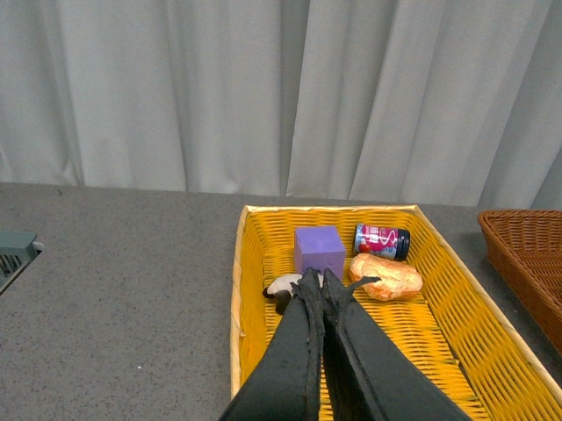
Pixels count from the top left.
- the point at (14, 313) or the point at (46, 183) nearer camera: point at (14, 313)
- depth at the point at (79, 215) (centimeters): 61
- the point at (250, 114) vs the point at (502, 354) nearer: point at (502, 354)
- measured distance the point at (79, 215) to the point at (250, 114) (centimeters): 35
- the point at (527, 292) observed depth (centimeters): 45
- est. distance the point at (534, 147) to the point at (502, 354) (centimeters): 48
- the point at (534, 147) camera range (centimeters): 65
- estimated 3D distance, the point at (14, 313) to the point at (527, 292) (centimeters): 65
